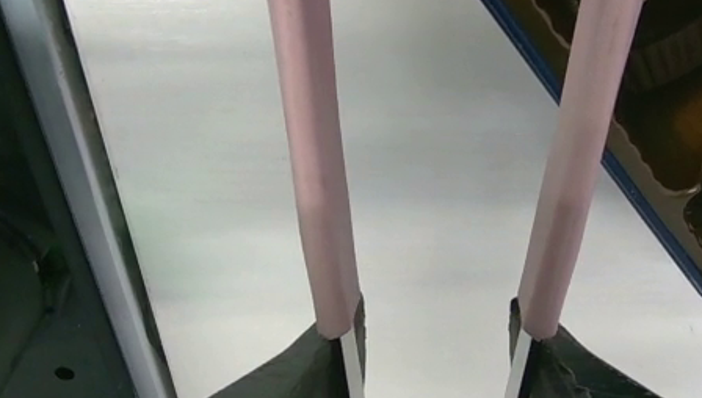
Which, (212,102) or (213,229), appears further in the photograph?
(213,229)

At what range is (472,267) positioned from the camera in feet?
0.729

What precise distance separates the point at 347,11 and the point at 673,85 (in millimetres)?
83

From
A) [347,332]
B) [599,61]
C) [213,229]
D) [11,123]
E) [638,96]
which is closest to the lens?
[599,61]

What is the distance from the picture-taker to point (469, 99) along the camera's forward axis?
189mm

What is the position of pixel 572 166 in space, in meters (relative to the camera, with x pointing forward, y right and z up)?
(0.093, 0.032, 0.005)

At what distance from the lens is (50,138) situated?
0.201 m

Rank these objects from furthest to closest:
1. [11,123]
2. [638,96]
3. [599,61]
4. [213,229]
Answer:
[213,229] > [11,123] > [638,96] > [599,61]

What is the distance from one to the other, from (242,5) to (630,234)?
0.452 ft

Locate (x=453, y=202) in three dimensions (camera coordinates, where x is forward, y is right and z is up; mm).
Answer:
(208, 32, -1)

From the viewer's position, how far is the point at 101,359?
240mm

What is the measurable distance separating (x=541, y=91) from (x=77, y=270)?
0.150 m

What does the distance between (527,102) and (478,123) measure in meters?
0.015

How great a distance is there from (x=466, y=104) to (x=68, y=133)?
110 mm

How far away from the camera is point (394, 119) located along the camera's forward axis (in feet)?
0.634

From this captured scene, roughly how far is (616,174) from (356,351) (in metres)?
0.065

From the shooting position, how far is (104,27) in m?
0.183

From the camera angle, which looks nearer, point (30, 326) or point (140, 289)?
point (30, 326)

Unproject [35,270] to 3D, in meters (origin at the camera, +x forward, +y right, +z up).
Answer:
(0.201, -0.087, -0.020)

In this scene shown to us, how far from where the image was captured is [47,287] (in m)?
0.210

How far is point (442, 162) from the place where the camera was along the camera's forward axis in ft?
0.657

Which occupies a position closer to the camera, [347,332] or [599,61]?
[599,61]

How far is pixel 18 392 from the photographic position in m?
0.248
